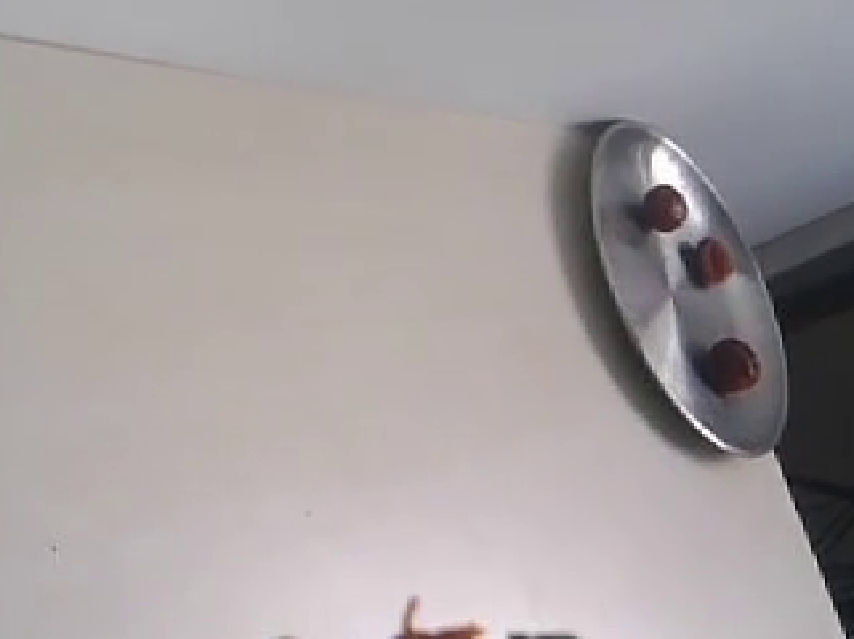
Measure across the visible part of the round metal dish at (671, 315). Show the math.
Actual size ≈ 20.3 cm
Edge pixels: (607, 127), (768, 449)
Size in the image = √((768 − 607)² + (449 − 127)²) = 360 px
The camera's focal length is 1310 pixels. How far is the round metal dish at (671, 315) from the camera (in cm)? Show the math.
Depth = focal length × actual size / size in the image = 1310 × 20.3 / 360 = 73.9 cm
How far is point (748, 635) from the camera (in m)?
0.677
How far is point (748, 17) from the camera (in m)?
0.655
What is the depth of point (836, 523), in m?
2.474
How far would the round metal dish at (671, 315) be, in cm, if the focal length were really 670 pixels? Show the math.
Depth = focal length × actual size / size in the image = 670 × 20.3 / 360 = 37.8 cm
